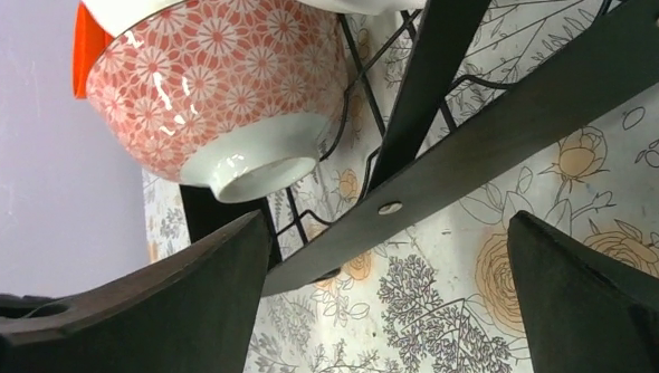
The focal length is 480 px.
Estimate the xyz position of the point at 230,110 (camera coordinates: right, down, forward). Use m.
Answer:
(-0.038, -0.030, 0.196)

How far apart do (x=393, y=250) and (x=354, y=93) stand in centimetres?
8.7

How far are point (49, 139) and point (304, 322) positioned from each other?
54.4 centimetres

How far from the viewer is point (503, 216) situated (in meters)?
0.183

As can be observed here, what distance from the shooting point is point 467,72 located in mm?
194

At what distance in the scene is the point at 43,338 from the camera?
0.060 meters

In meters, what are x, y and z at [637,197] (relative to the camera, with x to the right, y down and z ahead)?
(0.095, 0.003, 0.138)

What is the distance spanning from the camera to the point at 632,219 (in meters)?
0.140

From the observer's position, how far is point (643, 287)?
0.080 m

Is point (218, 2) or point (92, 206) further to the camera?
point (92, 206)

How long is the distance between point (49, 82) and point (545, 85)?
2.473 ft

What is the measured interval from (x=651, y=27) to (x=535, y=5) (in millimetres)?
88

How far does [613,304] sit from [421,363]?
0.550 feet

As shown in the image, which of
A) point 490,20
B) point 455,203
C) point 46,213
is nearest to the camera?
point 490,20

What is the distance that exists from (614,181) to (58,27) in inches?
30.47

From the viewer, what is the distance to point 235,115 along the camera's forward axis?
0.646ft

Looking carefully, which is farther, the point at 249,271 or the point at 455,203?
the point at 455,203

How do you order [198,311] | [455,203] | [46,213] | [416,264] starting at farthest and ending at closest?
[46,213] > [416,264] > [455,203] > [198,311]

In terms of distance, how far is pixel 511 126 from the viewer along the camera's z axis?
0.126m

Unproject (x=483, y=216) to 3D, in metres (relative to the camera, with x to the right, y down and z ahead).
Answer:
(0.063, 0.012, 0.191)

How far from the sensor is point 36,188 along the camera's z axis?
27.16 inches

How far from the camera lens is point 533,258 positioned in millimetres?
118

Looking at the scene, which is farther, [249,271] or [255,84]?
[255,84]
